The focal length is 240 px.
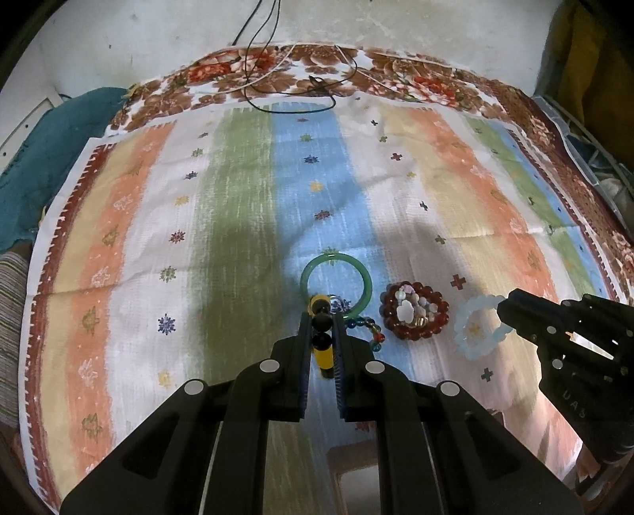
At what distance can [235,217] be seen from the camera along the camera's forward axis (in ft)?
0.943

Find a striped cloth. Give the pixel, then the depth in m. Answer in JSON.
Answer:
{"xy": [238, 238], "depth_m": 0.274}

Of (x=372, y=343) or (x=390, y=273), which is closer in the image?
(x=372, y=343)

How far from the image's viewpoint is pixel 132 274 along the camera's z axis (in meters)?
0.235

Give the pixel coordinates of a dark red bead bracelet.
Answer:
(414, 316)

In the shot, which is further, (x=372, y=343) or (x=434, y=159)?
(x=434, y=159)

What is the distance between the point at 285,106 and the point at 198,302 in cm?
42.9

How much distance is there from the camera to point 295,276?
0.254 m

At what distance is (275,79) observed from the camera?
503 mm

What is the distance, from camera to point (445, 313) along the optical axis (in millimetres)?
235

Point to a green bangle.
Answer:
(336, 283)

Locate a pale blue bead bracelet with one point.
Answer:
(478, 331)

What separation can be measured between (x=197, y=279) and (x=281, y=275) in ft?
0.309

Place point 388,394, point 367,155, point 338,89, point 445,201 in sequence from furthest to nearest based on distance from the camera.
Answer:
point 338,89 > point 367,155 > point 445,201 > point 388,394

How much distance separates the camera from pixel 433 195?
1.061ft

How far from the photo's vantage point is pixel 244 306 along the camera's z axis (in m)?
0.234

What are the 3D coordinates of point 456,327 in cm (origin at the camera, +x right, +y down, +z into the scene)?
(14.7, 7.2, 22.9)

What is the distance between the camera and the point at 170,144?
364mm

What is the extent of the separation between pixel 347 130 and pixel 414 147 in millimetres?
127

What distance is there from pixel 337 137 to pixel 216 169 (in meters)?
0.208

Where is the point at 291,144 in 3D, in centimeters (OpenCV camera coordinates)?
(-4.8, -19.2, 36.7)
